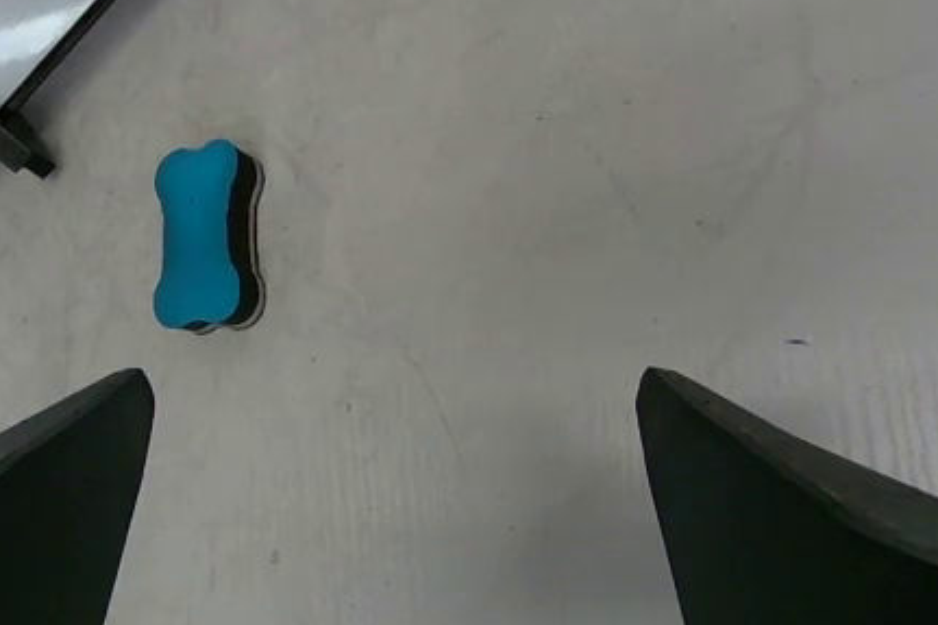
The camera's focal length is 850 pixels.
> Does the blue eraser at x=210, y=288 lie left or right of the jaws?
Left, I think.
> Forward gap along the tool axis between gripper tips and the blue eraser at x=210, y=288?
4.7 inches along the approach axis.
